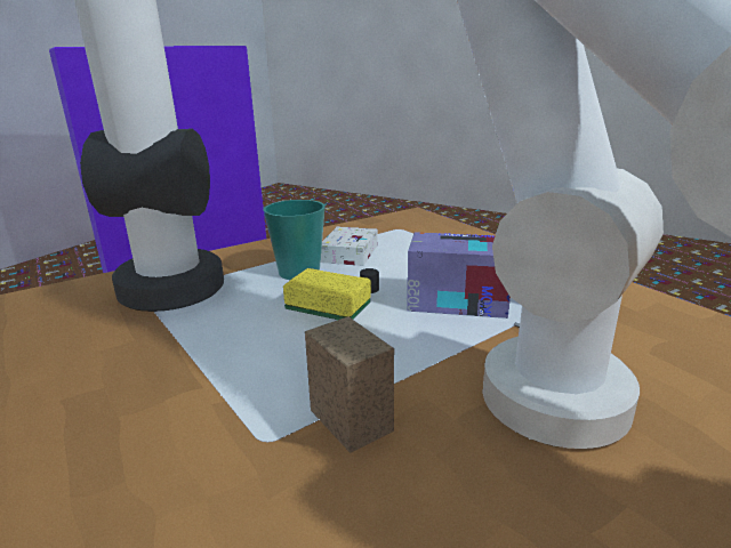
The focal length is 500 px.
Looking through the camera, the cup at (296, 234) is about 651 millimetres away.
The camera sees the box at (351, 381) at a depth of 360 millimetres.
Point (523, 324) lies at roughly 406 millimetres from the camera.
Of point (545, 111) and the sponge at (327, 293), the one sitting further away is the sponge at (327, 293).
In camera coordinates, point (138, 66) has a depth of 528 millimetres.
As the crow flies, the cup at (296, 234) to the sponge at (327, 293) is 117 millimetres.
Out of point (154, 16) and point (593, 14), closest to the camera is point (593, 14).
